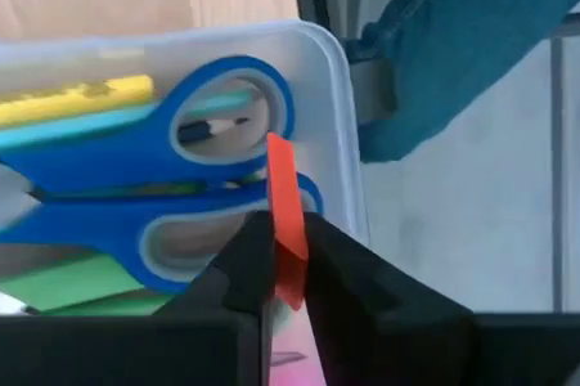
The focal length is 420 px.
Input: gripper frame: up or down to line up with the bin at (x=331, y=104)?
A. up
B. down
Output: A
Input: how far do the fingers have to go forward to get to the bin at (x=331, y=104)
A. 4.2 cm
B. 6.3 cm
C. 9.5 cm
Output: A
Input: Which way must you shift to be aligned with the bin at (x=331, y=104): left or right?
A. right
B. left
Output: A
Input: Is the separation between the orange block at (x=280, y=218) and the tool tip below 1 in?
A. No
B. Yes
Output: B
